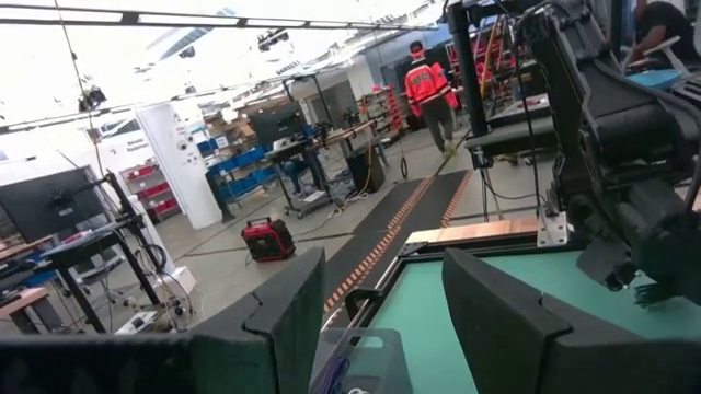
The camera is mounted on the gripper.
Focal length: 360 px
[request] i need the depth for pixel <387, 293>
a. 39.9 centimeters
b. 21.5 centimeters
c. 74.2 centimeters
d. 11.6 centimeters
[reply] c. 74.2 centimeters
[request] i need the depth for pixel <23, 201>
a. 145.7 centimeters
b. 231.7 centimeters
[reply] b. 231.7 centimeters
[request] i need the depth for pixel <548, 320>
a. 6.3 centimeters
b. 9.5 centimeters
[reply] a. 6.3 centimeters
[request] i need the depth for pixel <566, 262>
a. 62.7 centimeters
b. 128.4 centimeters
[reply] a. 62.7 centimeters
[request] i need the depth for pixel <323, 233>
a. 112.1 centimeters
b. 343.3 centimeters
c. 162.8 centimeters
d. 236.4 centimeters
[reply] b. 343.3 centimeters
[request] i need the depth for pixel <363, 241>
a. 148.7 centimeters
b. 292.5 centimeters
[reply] b. 292.5 centimeters
